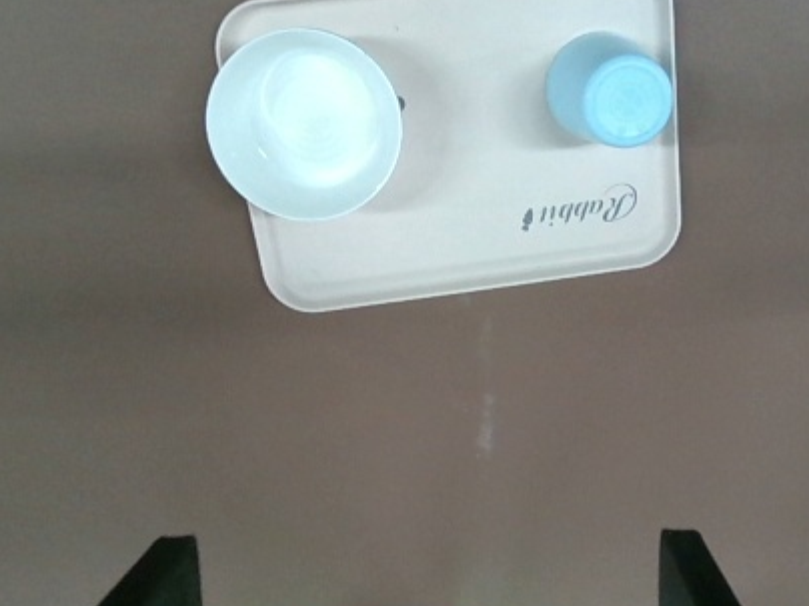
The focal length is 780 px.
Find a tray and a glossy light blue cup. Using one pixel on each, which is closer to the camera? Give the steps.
Tray: pixel (497, 201), depth ≈ 56.5 cm
Glossy light blue cup: pixel (607, 91), depth ≈ 46.1 cm
Depths: 46.1 < 56.5
Closer to the camera: glossy light blue cup
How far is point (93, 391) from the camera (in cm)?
58.3
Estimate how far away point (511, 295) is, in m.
0.589
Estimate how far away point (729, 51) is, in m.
0.547
